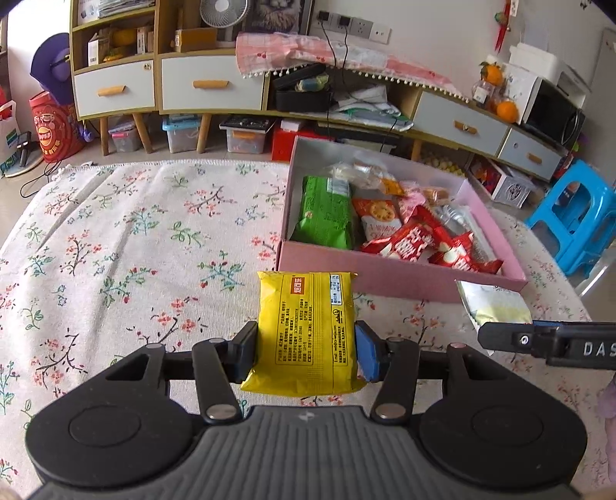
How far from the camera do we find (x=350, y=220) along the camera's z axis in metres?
0.234

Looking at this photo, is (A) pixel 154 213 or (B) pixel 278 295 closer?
(B) pixel 278 295

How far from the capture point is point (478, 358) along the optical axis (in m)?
0.081

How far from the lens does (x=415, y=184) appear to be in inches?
13.06

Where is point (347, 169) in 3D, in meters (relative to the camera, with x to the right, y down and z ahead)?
(0.042, -0.092, 0.273)

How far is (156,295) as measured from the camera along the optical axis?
0.665 feet

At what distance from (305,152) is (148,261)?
22.7 centimetres

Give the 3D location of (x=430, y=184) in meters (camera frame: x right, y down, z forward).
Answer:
(0.176, -0.109, 0.367)

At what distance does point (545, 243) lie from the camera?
1.020 m

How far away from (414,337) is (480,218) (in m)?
0.208

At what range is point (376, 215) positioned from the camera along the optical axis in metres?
0.274

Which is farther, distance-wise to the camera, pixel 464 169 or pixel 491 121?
pixel 464 169

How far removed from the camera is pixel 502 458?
0.120 feet

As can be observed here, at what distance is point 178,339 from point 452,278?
0.223 metres

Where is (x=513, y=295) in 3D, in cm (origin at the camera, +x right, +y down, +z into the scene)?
(16.7, 2.7, 18.6)

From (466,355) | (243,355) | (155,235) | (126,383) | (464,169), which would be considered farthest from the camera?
(464,169)

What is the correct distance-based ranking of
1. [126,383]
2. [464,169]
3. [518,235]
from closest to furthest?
[126,383]
[518,235]
[464,169]

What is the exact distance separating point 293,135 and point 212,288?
0.884 m

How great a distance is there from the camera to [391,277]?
0.732 feet

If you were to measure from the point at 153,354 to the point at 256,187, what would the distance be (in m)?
0.264

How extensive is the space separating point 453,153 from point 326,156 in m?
1.299

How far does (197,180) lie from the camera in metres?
0.313

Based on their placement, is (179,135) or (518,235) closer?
(518,235)
